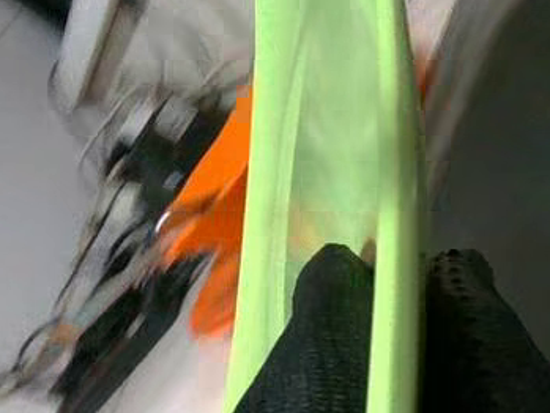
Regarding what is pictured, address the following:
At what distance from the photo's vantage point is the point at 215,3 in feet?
2.010

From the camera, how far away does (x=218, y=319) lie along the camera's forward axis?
421mm

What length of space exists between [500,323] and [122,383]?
0.599 meters

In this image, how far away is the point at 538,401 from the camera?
5.9 cm

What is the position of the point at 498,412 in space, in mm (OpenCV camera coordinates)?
(22, 20, 58)

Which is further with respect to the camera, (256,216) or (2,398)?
(2,398)

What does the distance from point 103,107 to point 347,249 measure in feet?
2.886

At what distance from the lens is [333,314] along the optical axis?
70 mm

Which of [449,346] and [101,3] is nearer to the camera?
[449,346]

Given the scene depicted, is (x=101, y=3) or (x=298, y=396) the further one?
(x=101, y=3)

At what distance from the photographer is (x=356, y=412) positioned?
0.061m

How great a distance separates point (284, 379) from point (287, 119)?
0.137 metres

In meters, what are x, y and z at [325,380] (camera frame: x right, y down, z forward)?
(0.005, 0.018, 0.063)

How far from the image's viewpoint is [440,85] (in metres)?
0.305

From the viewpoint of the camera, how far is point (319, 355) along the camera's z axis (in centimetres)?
6.5

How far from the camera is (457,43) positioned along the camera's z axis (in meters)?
0.314

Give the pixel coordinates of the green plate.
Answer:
(327, 144)

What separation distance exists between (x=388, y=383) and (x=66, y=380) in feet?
2.218
